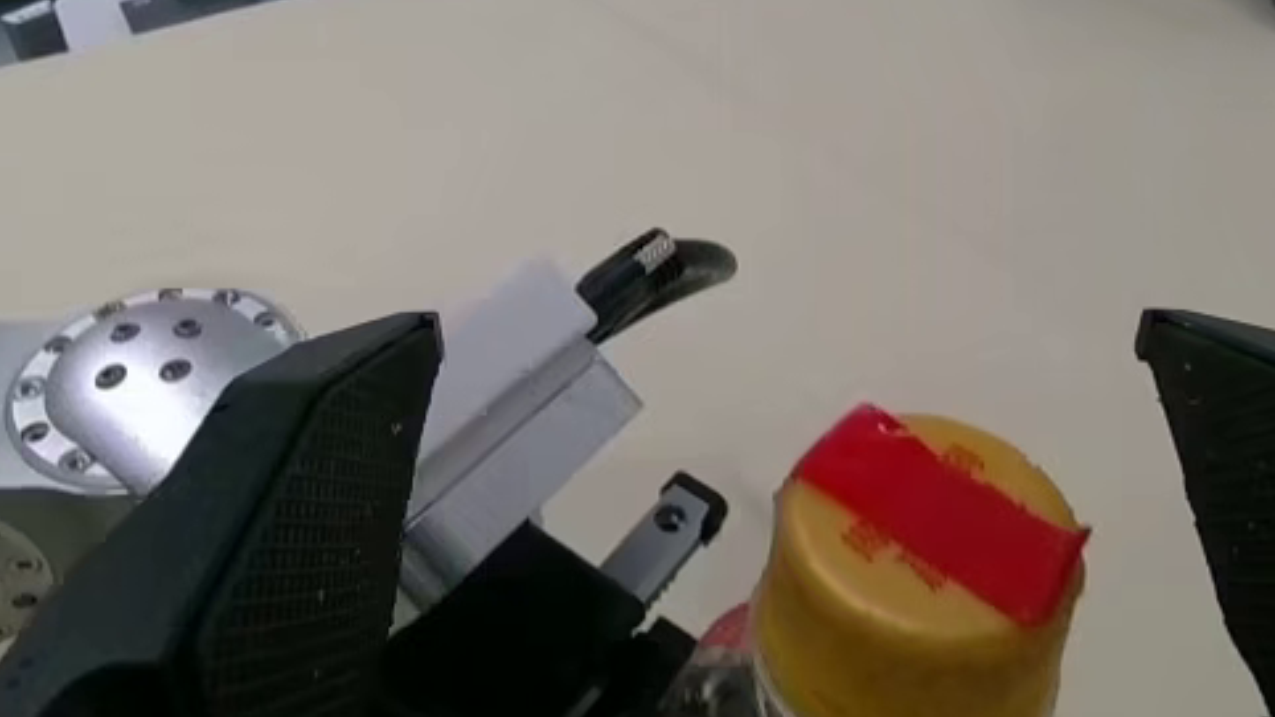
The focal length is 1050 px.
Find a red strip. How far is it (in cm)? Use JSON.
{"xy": [953, 522], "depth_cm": 9.5}
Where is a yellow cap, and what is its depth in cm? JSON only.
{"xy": [900, 668], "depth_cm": 8.8}
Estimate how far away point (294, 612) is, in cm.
6.9
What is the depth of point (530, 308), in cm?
16.0
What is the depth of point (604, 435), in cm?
16.3
